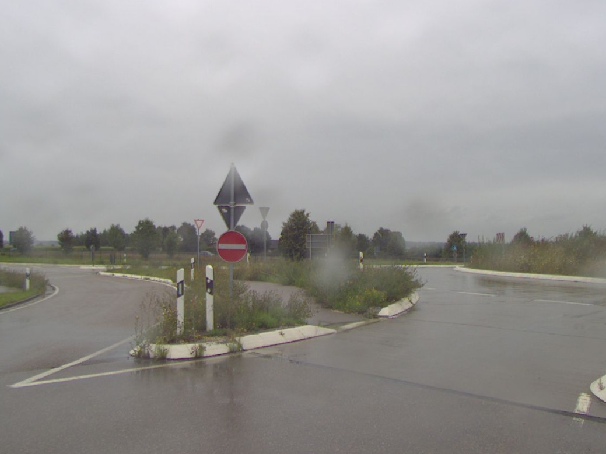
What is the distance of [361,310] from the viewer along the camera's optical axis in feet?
44.1

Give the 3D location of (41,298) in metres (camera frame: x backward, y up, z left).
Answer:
(-23.70, -2.93, 11.31)

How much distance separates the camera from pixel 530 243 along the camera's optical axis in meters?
33.9

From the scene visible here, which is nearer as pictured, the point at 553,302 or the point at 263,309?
the point at 263,309

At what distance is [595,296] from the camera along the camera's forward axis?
6.26 m

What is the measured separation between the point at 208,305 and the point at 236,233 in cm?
144

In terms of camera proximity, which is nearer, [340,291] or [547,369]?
[547,369]

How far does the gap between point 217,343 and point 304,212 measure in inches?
2048

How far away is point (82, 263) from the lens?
49.3 meters

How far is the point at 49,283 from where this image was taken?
26958 mm

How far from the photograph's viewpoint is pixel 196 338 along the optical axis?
28.0ft

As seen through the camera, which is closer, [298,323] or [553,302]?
[298,323]

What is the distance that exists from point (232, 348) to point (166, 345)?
1.14m

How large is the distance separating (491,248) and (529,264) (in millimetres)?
7030

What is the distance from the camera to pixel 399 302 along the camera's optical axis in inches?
576

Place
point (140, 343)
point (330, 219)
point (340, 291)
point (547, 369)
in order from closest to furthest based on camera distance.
point (547, 369) → point (140, 343) → point (340, 291) → point (330, 219)

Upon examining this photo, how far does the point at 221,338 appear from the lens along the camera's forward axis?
8932 mm

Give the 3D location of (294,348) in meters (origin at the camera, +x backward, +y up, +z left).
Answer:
(-10.03, -2.04, 0.17)

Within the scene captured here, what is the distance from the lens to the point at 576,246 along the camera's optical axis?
2870cm

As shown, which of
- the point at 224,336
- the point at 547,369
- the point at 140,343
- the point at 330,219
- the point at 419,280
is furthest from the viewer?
the point at 330,219

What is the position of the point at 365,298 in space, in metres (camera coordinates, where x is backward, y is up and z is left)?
(-13.72, -1.61, -1.44)

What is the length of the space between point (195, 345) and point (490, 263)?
26.2 m

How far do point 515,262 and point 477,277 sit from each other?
5.91 metres
